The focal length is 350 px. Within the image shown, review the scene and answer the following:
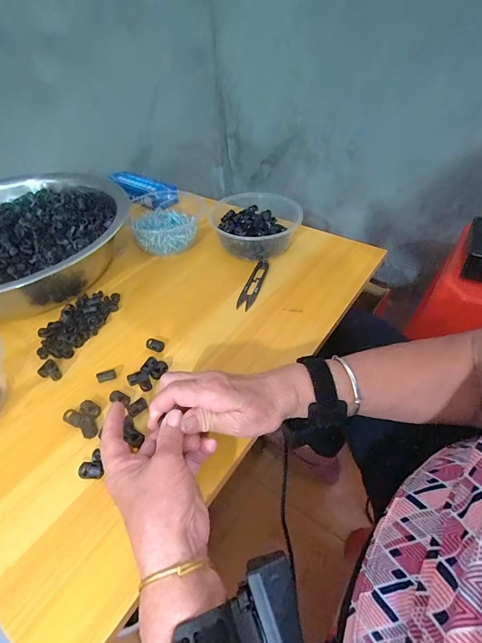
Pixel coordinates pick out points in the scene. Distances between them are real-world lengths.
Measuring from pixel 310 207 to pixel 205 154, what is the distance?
1.170ft

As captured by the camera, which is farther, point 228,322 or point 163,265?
point 163,265

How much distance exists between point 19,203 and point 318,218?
75.9cm

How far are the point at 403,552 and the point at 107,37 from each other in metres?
1.010

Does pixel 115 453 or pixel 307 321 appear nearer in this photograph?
pixel 115 453

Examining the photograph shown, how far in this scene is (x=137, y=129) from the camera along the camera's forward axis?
999 mm

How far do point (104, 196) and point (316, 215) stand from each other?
0.705 meters

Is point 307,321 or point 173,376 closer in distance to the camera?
point 173,376

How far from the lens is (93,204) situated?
55.5cm

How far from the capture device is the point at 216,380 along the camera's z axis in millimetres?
303

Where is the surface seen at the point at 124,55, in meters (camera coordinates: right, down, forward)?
(-0.263, -0.598, 0.797)

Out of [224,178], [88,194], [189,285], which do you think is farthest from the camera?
[224,178]

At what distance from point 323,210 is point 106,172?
0.690 m

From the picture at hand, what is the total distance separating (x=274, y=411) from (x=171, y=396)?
0.289ft

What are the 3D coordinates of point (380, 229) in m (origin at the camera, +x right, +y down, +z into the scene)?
(0.411, -0.272, 1.050)

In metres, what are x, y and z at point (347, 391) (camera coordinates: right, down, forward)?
(0.096, 0.063, 0.321)

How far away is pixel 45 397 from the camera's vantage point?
0.380m

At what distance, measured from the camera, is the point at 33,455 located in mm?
338

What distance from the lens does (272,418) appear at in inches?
11.89

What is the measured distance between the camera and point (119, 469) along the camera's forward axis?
26.8 centimetres

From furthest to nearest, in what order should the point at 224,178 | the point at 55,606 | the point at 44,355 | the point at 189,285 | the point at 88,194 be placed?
the point at 224,178 → the point at 88,194 → the point at 189,285 → the point at 44,355 → the point at 55,606

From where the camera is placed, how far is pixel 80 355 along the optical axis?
42.0 cm

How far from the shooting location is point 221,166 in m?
1.096
